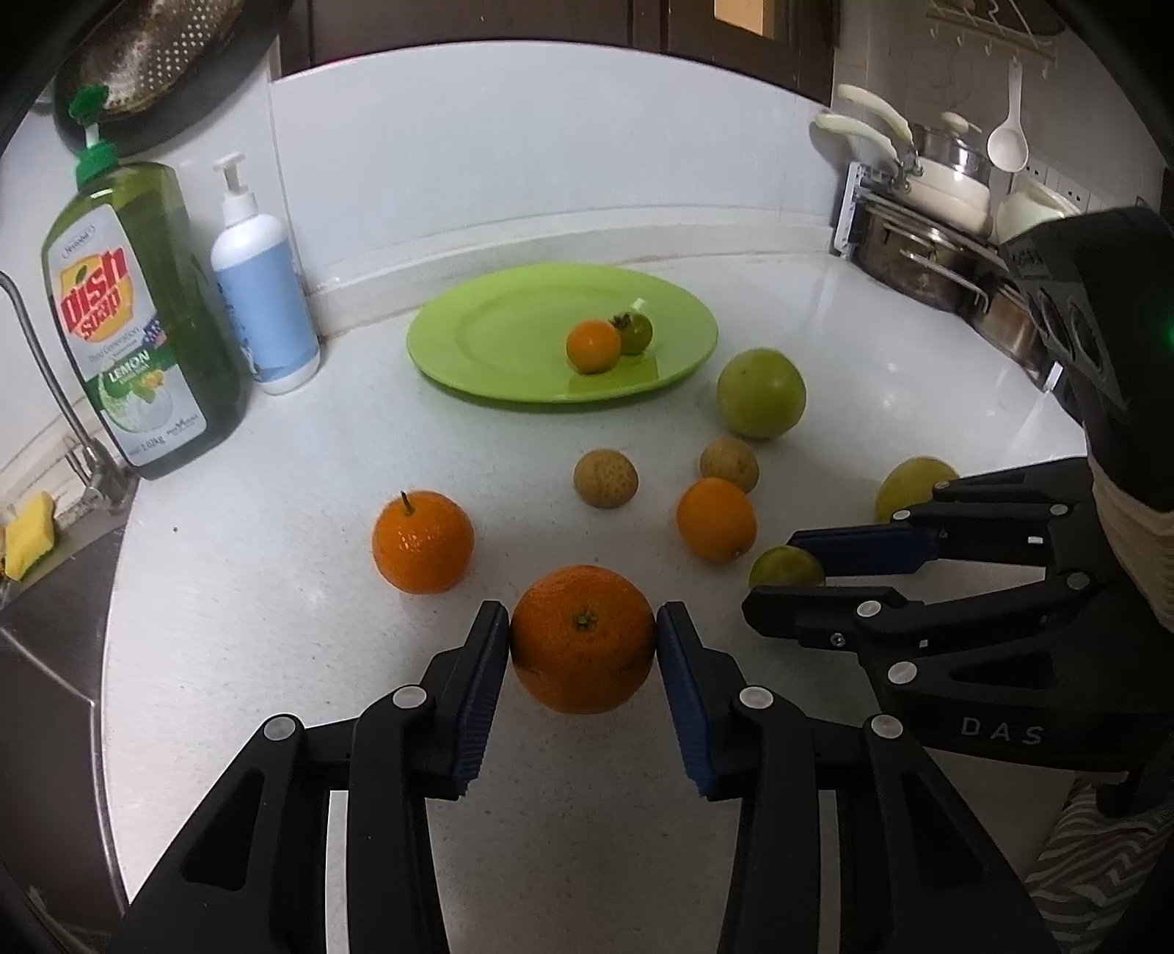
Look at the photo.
Width of the brown speckled fruit near (605, 475) greater than 15 millimetres? Yes or no?
Answer: Yes
In this picture, how far from the camera is the brown speckled fruit near (605, 475) in mm?
Answer: About 190 millimetres
What is the distance between the camera and the small orange fruit near (585, 627) in mm?
Answer: About 107 millimetres
